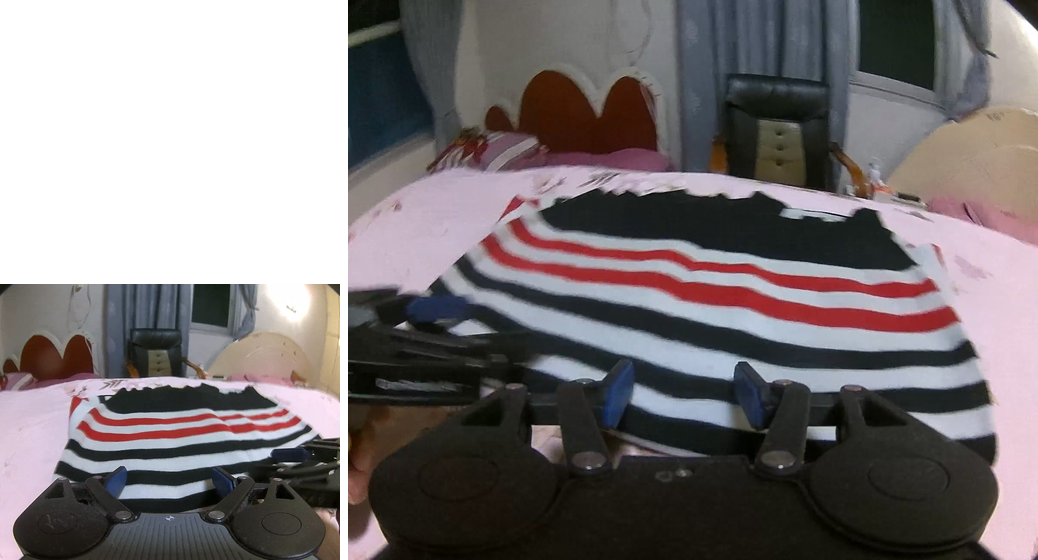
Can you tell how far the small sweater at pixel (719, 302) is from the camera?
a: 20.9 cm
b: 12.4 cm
a
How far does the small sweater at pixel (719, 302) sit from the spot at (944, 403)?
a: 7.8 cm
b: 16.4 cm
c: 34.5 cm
b
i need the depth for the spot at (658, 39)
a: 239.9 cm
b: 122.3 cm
b
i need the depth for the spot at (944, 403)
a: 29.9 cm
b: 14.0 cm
b
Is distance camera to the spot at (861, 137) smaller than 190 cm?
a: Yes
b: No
a
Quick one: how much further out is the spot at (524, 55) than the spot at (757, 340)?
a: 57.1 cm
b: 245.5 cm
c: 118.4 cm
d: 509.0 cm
c
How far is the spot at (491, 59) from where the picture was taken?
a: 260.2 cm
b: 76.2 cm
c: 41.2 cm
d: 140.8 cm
d
